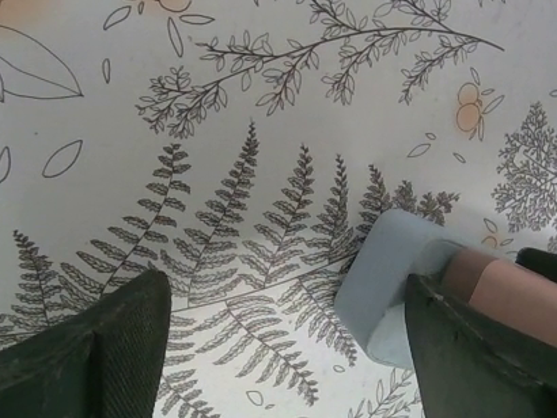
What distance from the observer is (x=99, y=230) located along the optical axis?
0.466ft

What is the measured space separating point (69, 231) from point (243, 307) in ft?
0.188

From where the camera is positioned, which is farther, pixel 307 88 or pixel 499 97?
pixel 499 97

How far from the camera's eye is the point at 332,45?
154mm

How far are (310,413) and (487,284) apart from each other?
0.087 metres

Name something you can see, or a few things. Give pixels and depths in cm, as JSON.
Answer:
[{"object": "pink plug", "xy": [530, 303], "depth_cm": 12.4}]

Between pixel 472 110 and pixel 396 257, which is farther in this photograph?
pixel 472 110

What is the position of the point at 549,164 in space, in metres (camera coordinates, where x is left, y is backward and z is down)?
(-0.105, -0.204, -0.017)

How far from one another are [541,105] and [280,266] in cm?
11.4

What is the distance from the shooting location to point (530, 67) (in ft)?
0.614

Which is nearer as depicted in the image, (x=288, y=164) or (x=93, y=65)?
(x=93, y=65)

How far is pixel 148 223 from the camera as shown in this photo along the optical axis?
147 mm

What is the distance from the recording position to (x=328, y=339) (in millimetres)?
184

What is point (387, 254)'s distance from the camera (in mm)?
162

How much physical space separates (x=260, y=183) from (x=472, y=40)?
85 mm

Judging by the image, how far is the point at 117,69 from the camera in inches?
5.24

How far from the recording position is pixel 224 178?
0.500 feet

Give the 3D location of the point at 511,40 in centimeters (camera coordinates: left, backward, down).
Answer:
(-7.9, -18.0, -5.8)
